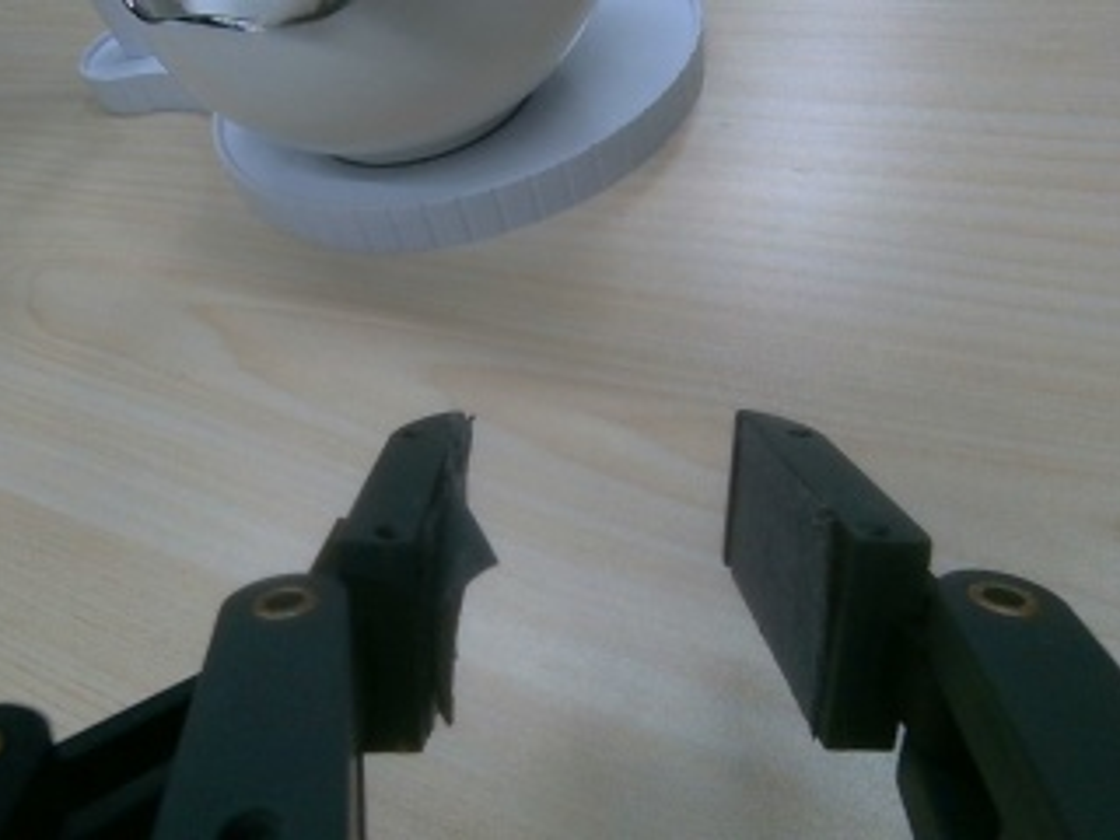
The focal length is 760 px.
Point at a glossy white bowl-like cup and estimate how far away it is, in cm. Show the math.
Pixel: (379, 82)
Endpoints: (176, 80), (544, 80)
Span in pixels = 544 - 176 = 368 px
True span ≈ 9.4 cm
Depth = focal length * true span / span in pixels = 760 * 9.4 / 368 = 19.4 cm
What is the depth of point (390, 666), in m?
0.074
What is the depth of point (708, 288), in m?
0.188
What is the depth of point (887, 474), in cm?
14.9
